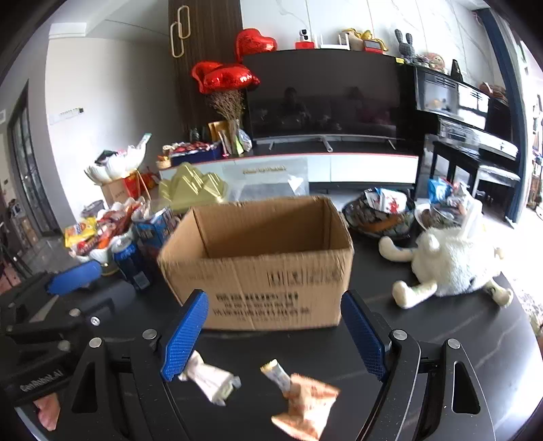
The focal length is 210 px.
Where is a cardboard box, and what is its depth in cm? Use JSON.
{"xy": [272, 264], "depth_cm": 21.7}
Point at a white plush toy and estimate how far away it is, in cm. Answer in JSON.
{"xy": [449, 262], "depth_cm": 25.9}
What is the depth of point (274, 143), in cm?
154.7
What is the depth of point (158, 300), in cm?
36.7
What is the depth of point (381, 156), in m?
1.204
